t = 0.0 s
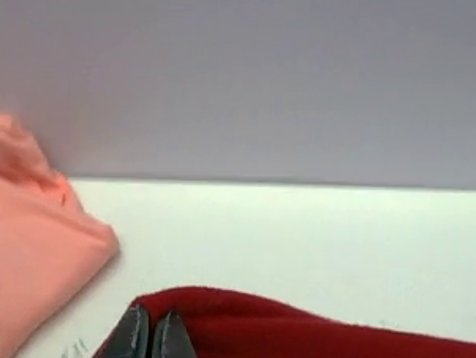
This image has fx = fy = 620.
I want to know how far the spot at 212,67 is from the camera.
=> Depth: 48.2 cm.
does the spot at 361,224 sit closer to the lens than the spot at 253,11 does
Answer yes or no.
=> no
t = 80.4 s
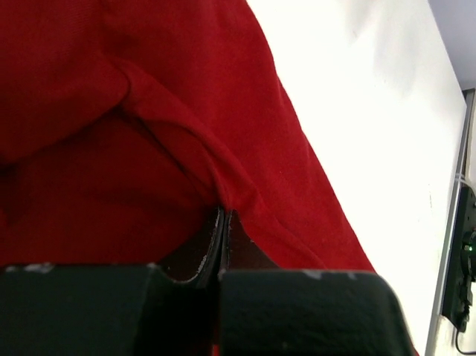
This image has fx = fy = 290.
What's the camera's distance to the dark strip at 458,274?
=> It's 37.4 cm away.
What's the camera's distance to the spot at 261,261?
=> Roughly 8.2 cm from the viewpoint.
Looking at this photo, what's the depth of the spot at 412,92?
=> Around 32.6 cm.
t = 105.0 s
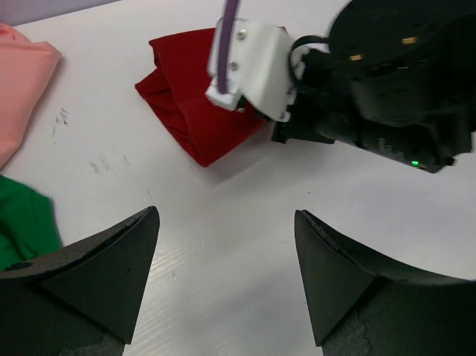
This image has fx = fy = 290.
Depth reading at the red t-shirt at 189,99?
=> Depth: 34.6 cm.
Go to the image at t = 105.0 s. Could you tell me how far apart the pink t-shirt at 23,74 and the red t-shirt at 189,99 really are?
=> 21.7 cm or so.
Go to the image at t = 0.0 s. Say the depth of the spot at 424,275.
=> The depth is 53.9 cm.
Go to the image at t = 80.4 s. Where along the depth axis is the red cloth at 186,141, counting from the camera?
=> It's roughly 12.7 cm from the lens.
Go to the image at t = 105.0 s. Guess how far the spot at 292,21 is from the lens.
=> Somewhere near 50.8 cm.
